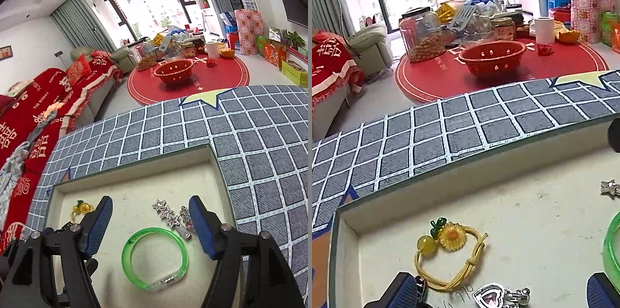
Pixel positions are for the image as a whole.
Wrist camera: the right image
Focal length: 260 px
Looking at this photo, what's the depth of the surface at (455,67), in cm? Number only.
83.1
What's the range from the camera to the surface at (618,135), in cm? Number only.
11.6
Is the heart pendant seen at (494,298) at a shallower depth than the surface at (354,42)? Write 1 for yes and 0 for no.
1
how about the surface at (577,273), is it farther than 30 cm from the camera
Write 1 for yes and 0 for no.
0
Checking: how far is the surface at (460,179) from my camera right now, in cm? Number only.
20.3
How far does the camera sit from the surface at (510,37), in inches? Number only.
37.9
